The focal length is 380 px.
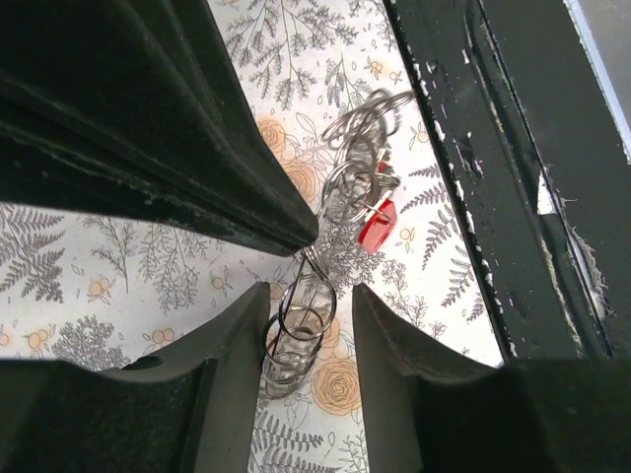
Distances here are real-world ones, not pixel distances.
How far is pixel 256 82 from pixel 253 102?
0.017 m

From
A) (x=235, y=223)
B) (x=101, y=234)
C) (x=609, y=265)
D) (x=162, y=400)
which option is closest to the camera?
(x=162, y=400)

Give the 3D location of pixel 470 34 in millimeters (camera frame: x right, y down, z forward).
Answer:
(115, -155, 285)

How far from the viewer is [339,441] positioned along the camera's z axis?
0.263 meters

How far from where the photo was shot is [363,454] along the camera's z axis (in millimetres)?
261

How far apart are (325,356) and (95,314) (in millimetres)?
174

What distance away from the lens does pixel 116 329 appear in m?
0.281

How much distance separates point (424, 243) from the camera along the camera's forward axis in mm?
273

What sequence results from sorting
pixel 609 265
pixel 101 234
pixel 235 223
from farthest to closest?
pixel 101 234 > pixel 609 265 > pixel 235 223

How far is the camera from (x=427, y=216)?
0.275 m

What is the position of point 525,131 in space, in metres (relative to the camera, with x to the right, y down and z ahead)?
(0.150, -0.079, 0.274)

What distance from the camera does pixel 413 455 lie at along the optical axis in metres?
0.066

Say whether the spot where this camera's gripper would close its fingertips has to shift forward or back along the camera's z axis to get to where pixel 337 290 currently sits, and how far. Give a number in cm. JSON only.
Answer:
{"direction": "forward", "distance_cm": 12.4}

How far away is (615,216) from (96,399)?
1.057 ft

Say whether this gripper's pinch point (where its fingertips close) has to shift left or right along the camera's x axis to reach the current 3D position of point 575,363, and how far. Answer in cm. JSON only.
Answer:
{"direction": "right", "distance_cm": 2.8}

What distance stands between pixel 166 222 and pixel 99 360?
265mm

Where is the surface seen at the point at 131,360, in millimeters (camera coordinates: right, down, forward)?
(-136, 87, 278)

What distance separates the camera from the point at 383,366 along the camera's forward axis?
82mm

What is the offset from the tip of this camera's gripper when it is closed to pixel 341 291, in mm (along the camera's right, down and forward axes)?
(21, 17, 124)

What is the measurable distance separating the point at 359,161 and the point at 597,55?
0.190 meters

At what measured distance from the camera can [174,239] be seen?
11.23 inches

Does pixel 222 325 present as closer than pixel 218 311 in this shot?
Yes

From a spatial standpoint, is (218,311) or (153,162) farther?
(218,311)

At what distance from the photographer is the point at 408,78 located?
286 mm

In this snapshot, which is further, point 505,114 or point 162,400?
point 505,114

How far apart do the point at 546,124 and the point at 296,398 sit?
0.264 metres

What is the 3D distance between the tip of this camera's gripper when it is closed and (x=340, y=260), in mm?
128
